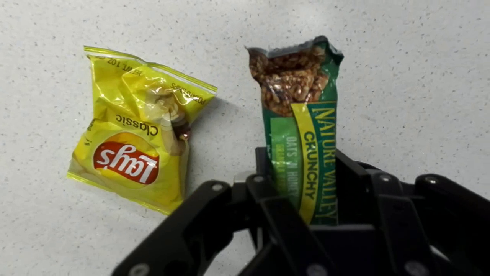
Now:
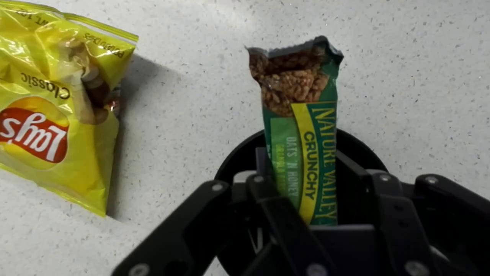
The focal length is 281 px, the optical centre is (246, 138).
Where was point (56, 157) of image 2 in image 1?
[148, 180]
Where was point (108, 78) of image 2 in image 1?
[190, 119]
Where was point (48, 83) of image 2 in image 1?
[141, 124]
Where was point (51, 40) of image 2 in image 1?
[139, 86]
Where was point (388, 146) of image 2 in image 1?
[395, 164]
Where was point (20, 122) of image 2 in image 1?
[114, 152]
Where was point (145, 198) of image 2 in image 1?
hidden
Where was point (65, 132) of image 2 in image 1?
[156, 162]
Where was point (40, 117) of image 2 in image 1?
[130, 148]
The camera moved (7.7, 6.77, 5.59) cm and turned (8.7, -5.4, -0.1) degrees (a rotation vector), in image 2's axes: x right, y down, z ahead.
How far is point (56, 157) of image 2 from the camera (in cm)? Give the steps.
Same point in image 1: (148, 180)
Lens distortion: small
Corrected for the turn = (148, 180) rotated by (-8.7, 5.4, 0.1) degrees = (174, 223)
Parallax in x = 174 - 56 = 118 px
Pixels from centre = 174 - 246 = -72 px
Depth = (focal length * move right - pixels from centre * move ahead) / parallax = (281 * 7.7 - (-72) * 5.59) / 118 = (2163.7 - (-402.48)) / 118 = 2566.18 / 118 = 21.7 cm
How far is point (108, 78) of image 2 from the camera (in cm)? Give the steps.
Same point in image 1: (190, 119)
Lens distortion: small
Corrected for the turn = (190, 119) rotated by (-8.7, 5.4, 0.1) degrees = (217, 162)
Parallax in x = 217 - 108 = 109 px
Pixels from centre = 217 - 246 = -29 px
Depth = (focal length * move right - pixels from centre * move ahead) / parallax = (281 * 7.7 - (-29) * 5.59) / 109 = (2163.7 - (-162.11)) / 109 = 2325.81 / 109 = 21.3 cm
